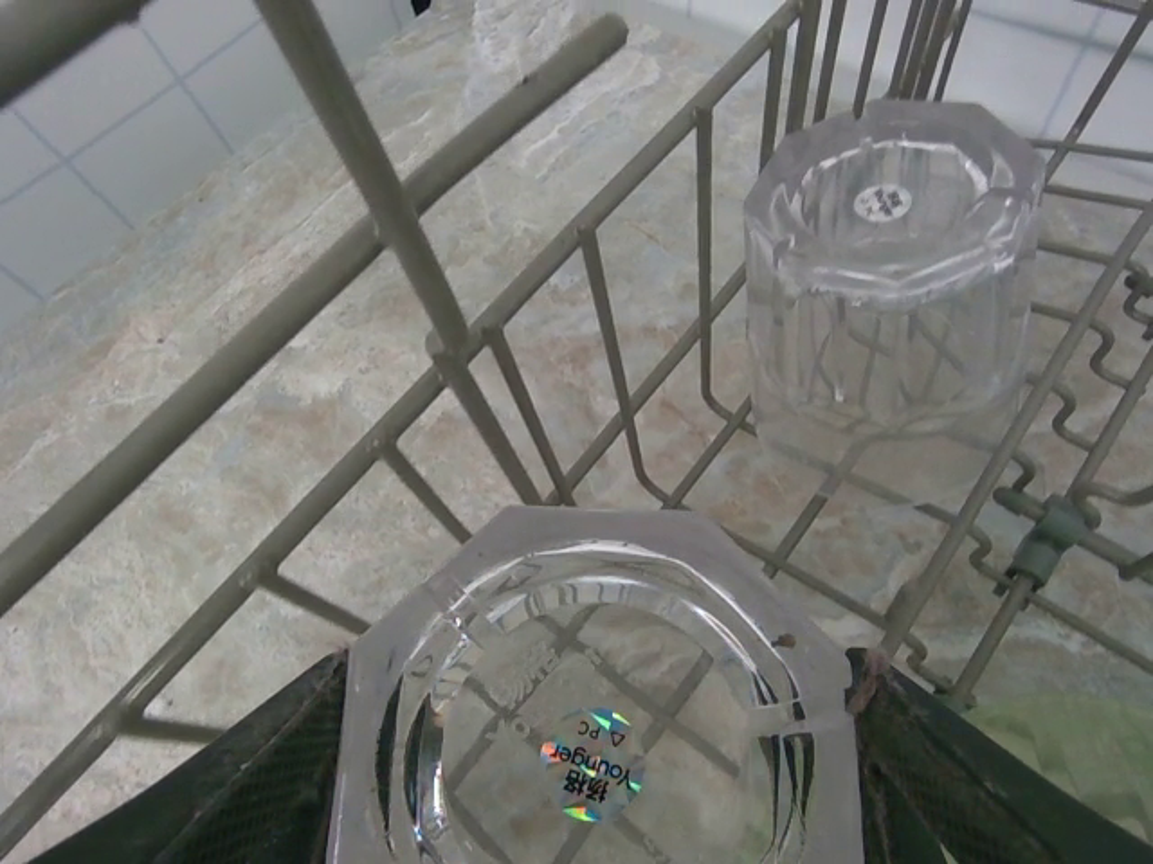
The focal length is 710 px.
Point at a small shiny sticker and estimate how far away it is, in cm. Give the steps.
Location: (883, 202)
Endpoints: (854, 203), (910, 203)
Size in pixels = 910 − 854 = 56 px
Actual size ≈ 1.3 cm
Depth = focal length × actual size ÷ size in pixels = 710 × 1.3 ÷ 56 = 16.5 cm
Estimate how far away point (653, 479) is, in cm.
28.6
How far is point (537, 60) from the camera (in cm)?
43.3
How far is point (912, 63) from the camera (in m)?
0.250
